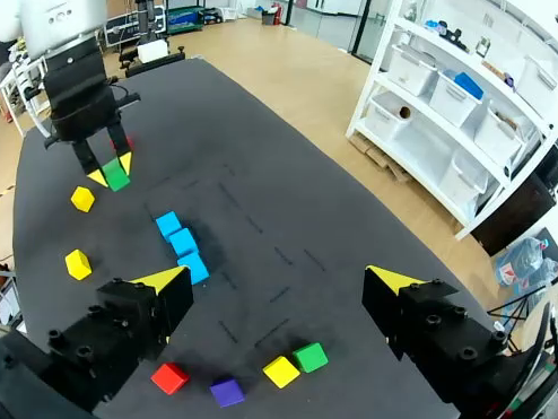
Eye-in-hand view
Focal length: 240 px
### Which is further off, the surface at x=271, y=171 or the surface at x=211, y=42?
surface at x=211, y=42

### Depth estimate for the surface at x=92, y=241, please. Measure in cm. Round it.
30

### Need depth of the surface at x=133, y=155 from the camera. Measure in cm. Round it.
41

